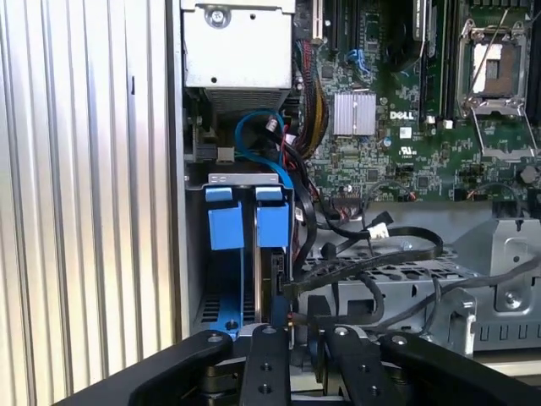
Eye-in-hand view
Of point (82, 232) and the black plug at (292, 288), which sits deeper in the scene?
point (82, 232)
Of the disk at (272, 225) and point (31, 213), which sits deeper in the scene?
point (31, 213)
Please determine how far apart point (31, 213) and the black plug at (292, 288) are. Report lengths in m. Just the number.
0.299
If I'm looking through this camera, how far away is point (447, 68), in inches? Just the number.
13.4
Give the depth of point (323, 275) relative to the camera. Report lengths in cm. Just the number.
22.0
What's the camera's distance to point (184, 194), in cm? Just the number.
19.8
